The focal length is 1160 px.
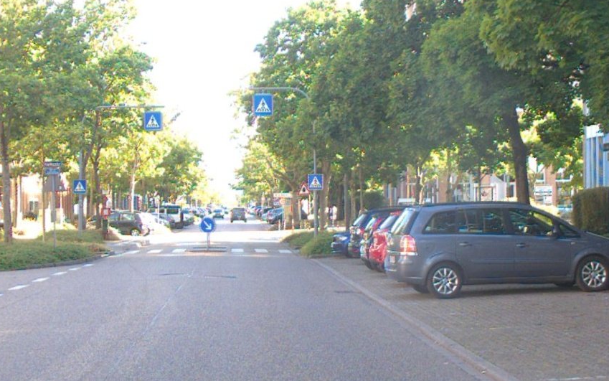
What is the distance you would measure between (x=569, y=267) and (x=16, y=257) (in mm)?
21027

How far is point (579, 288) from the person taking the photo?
2136 cm

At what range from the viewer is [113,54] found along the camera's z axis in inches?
2292

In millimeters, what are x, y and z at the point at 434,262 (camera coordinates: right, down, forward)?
(2272, 1204, 20365)

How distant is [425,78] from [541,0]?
55.9 feet

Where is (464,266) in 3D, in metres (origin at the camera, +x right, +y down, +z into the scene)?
(2.83, 1.28, 20.53)

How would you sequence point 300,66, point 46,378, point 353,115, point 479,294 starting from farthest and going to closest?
point 300,66
point 353,115
point 479,294
point 46,378

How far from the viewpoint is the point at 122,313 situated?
18.2 meters

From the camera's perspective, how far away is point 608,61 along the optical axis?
73.8ft

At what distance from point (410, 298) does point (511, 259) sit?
1.89m

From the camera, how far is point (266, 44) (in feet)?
206

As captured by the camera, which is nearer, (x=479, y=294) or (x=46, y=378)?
(x=46, y=378)

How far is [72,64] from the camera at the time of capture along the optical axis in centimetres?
4002

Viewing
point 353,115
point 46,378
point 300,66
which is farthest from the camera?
point 300,66

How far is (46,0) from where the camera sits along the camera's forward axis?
41.5 m

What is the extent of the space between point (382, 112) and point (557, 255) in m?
20.6

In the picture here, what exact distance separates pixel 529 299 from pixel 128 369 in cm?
961

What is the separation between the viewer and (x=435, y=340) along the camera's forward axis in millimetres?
14701

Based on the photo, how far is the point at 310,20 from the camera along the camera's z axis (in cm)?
6039

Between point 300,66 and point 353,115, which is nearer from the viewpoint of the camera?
point 353,115

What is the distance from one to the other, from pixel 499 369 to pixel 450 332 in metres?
3.35

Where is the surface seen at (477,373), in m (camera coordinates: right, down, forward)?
(1.74, 1.76, 11.69)
